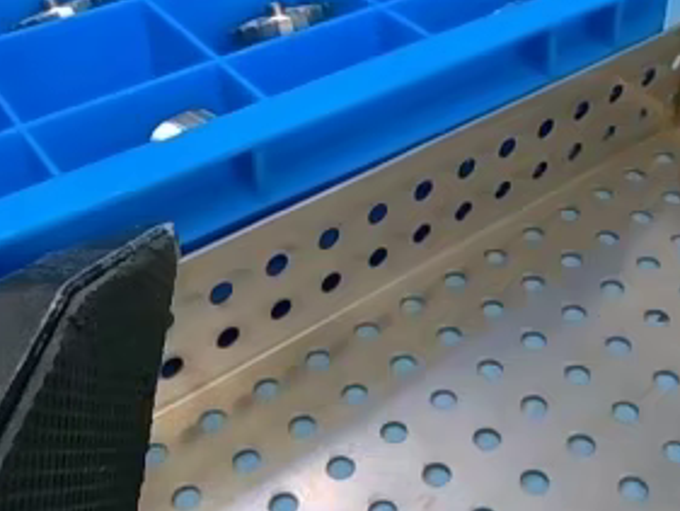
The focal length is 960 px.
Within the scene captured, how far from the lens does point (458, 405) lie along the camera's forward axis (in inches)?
8.83

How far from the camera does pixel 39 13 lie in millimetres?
317

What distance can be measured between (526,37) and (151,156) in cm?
10.4

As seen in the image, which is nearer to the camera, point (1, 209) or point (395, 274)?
point (1, 209)

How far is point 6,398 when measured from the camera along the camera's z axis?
68 mm

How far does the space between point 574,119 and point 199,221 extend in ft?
0.39

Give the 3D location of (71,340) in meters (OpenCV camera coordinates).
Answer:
(-0.021, 0.007, 0.076)

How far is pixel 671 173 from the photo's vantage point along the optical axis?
11.27 inches

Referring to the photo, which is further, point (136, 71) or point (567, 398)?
point (136, 71)

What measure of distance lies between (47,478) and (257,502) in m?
0.14

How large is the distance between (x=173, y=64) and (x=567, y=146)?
0.13 meters

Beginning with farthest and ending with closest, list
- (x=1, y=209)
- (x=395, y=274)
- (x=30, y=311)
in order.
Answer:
1. (x=395, y=274)
2. (x=1, y=209)
3. (x=30, y=311)

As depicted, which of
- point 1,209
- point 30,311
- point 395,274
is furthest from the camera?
point 395,274

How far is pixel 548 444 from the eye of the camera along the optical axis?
21.5cm

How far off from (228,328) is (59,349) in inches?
6.13

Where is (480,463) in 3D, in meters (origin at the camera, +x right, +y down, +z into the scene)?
(0.031, 0.046, 0.212)

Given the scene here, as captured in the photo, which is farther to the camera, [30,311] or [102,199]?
[102,199]

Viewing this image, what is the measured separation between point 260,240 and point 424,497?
0.218 feet

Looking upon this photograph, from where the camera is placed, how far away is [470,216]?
0.862ft

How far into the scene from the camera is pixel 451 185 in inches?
9.84

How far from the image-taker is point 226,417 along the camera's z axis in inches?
8.83

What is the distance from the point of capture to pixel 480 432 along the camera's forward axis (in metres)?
0.22

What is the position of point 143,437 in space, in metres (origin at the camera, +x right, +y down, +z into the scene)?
(-0.019, 0.017, 0.093)
